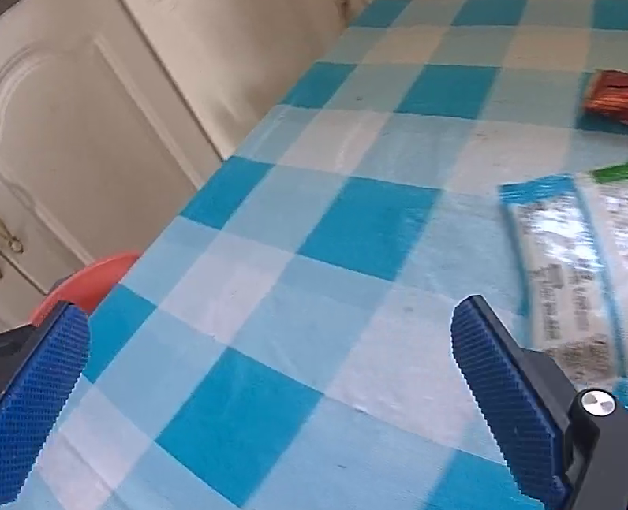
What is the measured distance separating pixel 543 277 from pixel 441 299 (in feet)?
0.149

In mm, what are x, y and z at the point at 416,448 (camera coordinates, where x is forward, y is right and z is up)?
(161, 37, -70)

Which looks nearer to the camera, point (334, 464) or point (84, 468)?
point (334, 464)

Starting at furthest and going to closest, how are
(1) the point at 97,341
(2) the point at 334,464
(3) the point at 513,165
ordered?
(1) the point at 97,341 → (3) the point at 513,165 → (2) the point at 334,464

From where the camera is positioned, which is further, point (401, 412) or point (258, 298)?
point (258, 298)

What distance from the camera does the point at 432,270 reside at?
208 mm

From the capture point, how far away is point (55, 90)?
621mm

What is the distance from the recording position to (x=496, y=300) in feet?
0.613

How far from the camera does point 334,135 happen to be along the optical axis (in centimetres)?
29.8

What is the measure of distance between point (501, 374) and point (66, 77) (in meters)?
0.734

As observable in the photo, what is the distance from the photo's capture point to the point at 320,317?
0.215m

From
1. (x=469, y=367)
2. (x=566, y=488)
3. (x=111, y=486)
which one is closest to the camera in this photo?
(x=566, y=488)

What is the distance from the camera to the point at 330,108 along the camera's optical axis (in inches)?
12.54

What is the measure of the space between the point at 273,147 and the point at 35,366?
0.823 feet

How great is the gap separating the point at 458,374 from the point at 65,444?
188 mm

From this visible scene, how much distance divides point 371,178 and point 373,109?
0.066m

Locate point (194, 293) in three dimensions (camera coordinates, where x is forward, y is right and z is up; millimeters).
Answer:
(252, -62, -21)

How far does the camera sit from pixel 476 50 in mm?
304

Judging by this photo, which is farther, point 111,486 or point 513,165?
point 513,165

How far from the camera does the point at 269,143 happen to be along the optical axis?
0.318 metres

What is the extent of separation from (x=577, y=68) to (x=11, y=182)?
69.7 cm

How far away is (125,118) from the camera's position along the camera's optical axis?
73.3cm

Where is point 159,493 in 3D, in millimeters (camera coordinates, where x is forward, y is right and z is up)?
(180, -61, -103)
